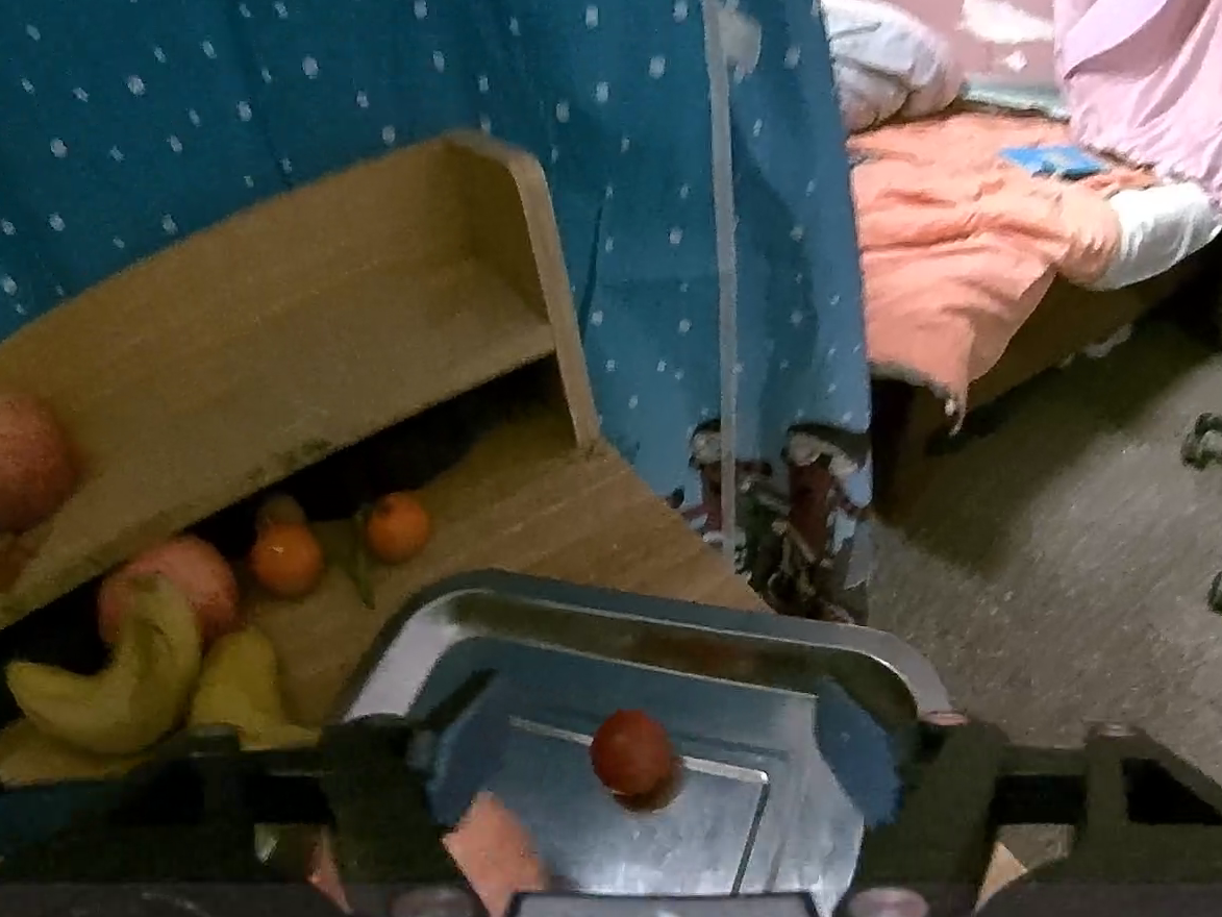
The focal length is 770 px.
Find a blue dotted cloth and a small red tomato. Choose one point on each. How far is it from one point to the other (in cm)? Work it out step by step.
Blue dotted cloth: pixel (130, 7), depth: about 23.5 cm
Small red tomato: pixel (633, 760), depth: about 22.2 cm
Difference in the image plane: about 38.0 cm
Depth difference = 23.5 - 22.2 = 1.3 cm
Total distance = sqrt(difference in the image plane^2 + depth difference^2) = sqrt(38.0^2 + 1.3^2) = 38.0 cm
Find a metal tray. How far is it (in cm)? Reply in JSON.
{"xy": [784, 778], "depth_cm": 22.5}
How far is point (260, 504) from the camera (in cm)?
32.7
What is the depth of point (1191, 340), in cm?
158.6
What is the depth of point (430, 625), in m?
0.283
